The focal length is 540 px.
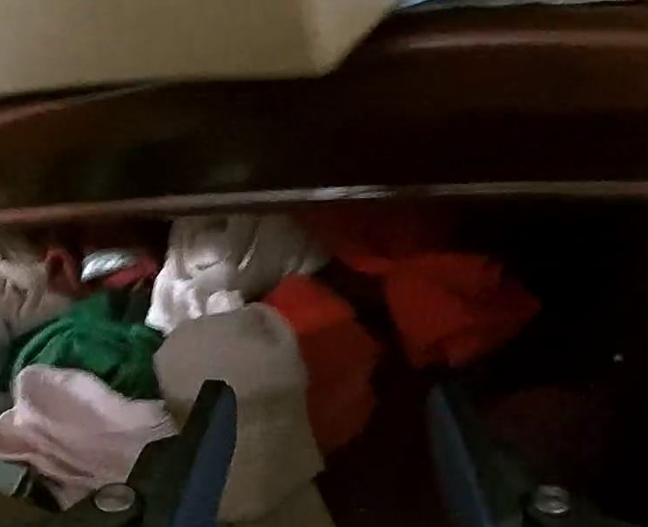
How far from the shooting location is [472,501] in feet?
0.264

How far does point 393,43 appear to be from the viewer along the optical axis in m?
0.107

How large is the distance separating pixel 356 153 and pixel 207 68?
0.129 feet

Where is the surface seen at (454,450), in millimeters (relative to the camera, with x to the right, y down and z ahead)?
(24, 34, 94)

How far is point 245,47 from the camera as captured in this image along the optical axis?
9.9 cm

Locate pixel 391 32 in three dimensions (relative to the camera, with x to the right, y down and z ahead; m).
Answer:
(0.015, -0.050, 0.109)

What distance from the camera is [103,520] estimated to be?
71mm

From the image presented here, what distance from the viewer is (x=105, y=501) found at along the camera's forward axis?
0.245ft

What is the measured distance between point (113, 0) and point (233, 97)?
3.7cm

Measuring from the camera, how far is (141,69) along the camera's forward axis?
0.117 metres

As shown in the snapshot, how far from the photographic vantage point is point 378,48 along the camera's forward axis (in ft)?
0.355

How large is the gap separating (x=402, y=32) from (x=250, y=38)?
3.3 cm

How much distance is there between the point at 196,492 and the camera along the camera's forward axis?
0.086m

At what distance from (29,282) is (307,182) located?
0.540ft

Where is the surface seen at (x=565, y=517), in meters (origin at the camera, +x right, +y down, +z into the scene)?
(0.037, 0.039, 0.070)

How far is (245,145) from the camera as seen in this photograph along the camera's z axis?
0.130 meters
